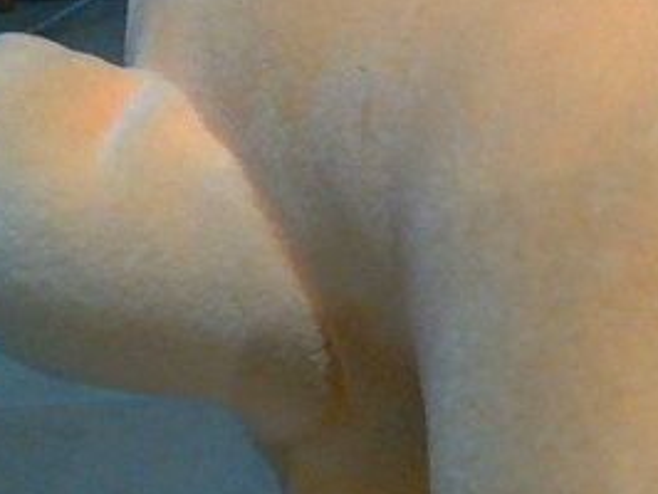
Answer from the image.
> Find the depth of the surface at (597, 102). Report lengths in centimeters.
That's 7.2 cm.
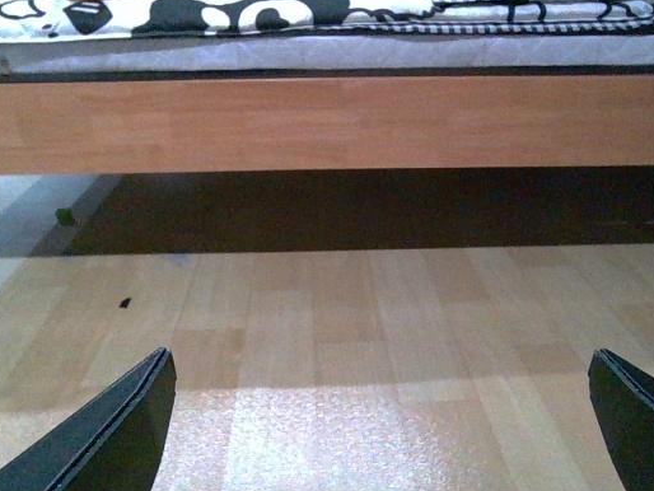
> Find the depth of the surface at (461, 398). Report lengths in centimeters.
That's 79.1 cm.
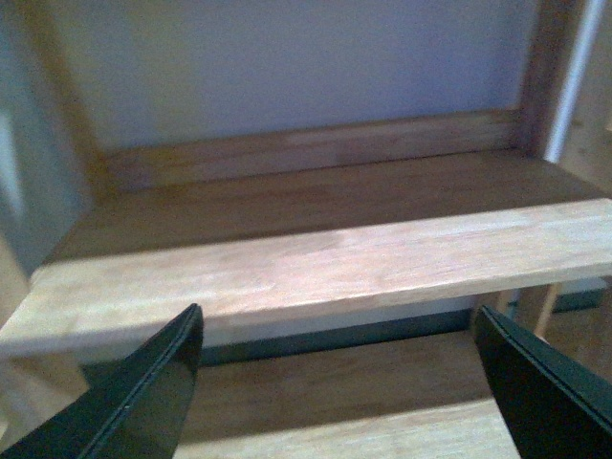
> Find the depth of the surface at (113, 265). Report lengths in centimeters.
That's 38.7 cm.
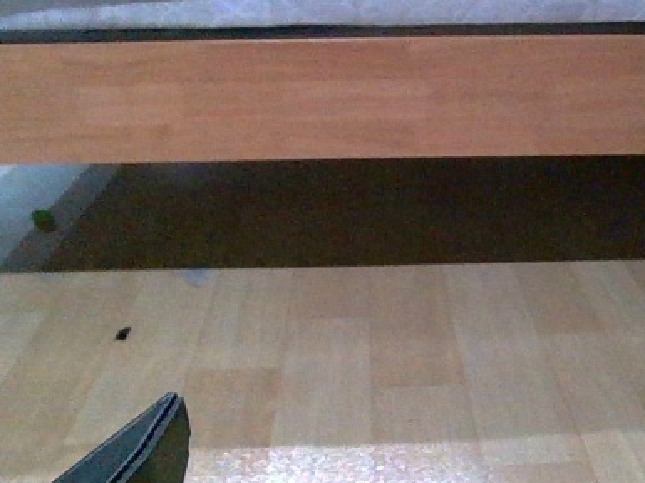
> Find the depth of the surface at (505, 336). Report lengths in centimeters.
That's 97.3 cm.
